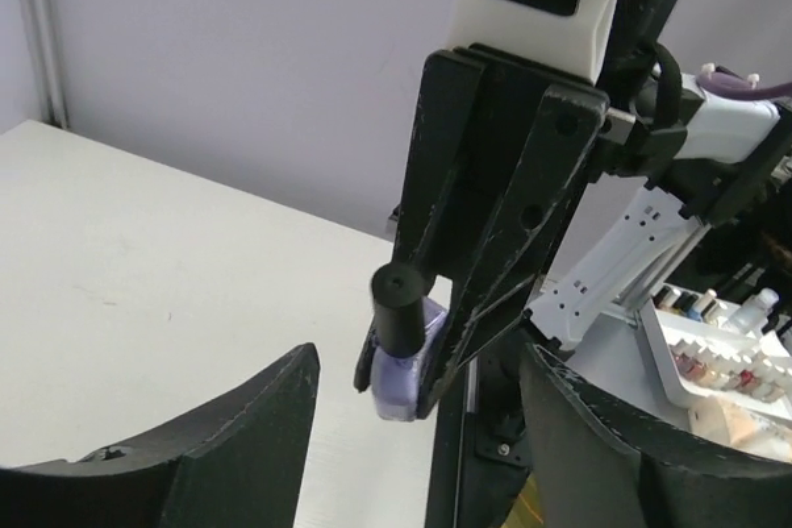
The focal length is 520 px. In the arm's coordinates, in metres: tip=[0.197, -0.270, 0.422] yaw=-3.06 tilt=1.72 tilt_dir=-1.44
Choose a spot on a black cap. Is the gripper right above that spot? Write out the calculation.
Black cap: at (396, 282)
Where the gripper would land: below the picture
Offset right in the picture: about -0.012 m
Offset up in the picture: about 0.009 m
Picture right, in the arm's axes = (cos(yaw), sin(yaw)) = (cos(-3.06), sin(-3.06)) = (-0.997, -0.082)
Picture up, in the arm's axes = (-sin(yaw), cos(yaw)) = (0.082, -0.997)
Move = offset right * picture right + offset up * picture up = -0.012 * (-0.997, -0.082) + 0.009 * (0.082, -0.997) = (0.013, -0.008) m
New position = tip + move = (0.197, -0.270) + (0.013, -0.008) = (0.210, -0.278) m
Length of the move = sqrt(0.013^2 + (-0.008)^2) = 0.015 m
Lined up (within 0.02 m)? 0.015 < 0.02, so yes
